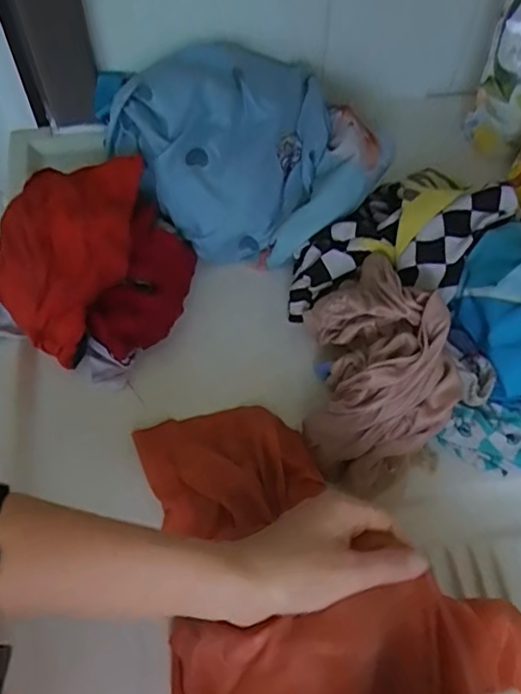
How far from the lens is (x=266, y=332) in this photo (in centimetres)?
52.1

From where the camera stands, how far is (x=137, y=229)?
519 mm

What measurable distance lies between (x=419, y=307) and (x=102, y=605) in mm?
287

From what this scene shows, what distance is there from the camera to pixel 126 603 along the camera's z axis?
11.58 inches

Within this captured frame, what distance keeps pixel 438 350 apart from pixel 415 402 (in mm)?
39

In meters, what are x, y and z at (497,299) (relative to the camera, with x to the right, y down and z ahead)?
(0.173, -0.035, 0.445)

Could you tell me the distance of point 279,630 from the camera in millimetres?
315

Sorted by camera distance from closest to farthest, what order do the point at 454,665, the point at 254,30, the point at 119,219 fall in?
the point at 454,665, the point at 119,219, the point at 254,30

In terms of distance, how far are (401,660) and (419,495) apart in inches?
5.82

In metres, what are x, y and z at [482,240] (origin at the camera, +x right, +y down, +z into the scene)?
(0.170, -0.082, 0.467)

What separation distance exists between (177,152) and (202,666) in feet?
1.289

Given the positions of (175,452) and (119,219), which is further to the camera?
(119,219)

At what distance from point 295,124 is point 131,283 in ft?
0.689

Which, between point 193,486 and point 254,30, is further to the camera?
point 254,30

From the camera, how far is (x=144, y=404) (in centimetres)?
50.0

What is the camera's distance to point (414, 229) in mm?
488

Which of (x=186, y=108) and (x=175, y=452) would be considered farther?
(x=186, y=108)

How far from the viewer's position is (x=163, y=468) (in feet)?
1.461

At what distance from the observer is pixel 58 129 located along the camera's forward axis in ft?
2.292

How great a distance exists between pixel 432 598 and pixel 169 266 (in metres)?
0.335

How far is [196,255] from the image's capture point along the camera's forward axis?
0.552m

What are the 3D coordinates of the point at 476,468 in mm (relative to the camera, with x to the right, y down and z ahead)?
(167, 94, 464)

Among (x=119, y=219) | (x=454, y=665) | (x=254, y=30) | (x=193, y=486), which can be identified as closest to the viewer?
(x=454, y=665)
